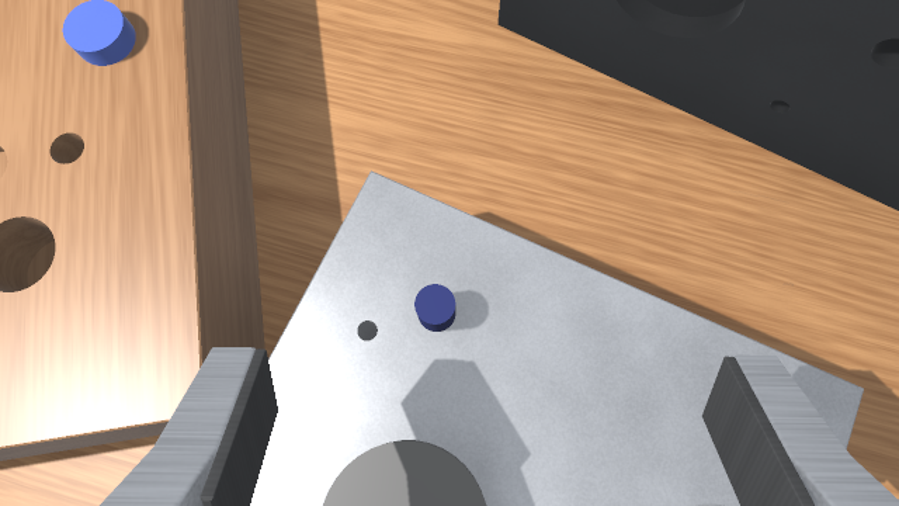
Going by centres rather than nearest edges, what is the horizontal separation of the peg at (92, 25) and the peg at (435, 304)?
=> 13.8 cm
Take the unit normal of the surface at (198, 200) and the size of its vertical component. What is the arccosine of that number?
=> 88 deg
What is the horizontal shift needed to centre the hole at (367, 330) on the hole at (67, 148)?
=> 10.9 cm
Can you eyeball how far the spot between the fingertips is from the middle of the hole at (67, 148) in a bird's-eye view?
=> 14.5 cm
